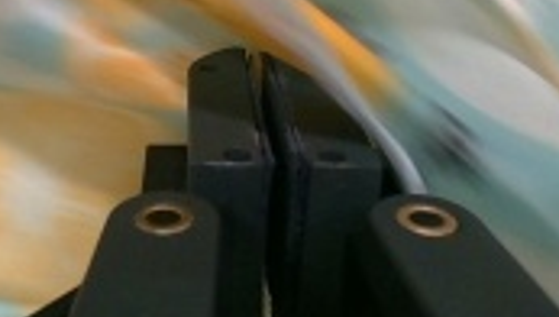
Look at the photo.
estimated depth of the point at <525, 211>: 10.9 cm
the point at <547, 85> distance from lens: 11.3 cm
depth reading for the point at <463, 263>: 7.0 cm
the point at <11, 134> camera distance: 11.4 cm
